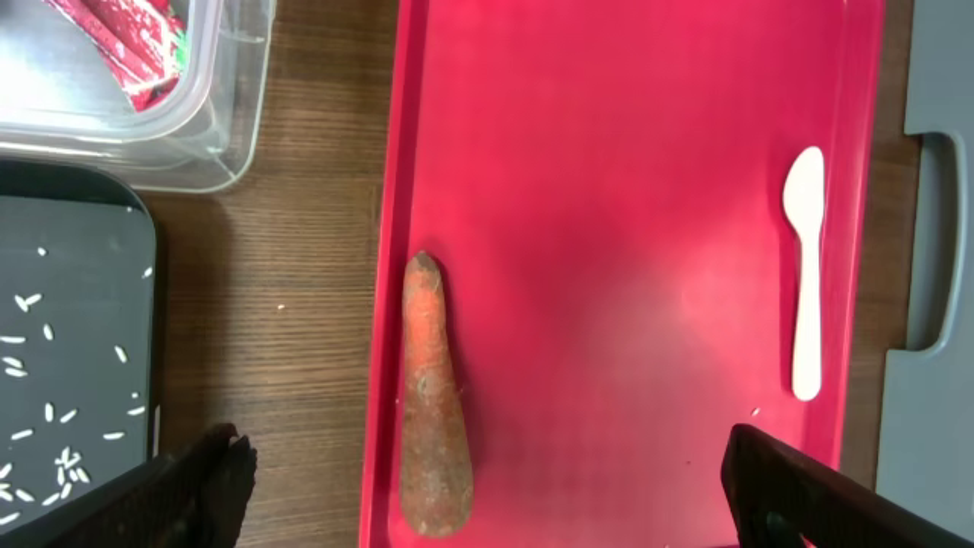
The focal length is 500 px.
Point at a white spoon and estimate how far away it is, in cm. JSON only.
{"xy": [807, 177], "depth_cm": 30.1}
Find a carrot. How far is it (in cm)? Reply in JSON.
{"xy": [434, 454], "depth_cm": 21.6}
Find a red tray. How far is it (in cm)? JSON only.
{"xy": [603, 127], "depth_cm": 26.8}
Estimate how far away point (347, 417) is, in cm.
23.6
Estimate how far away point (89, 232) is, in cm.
19.9
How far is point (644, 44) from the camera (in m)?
0.274
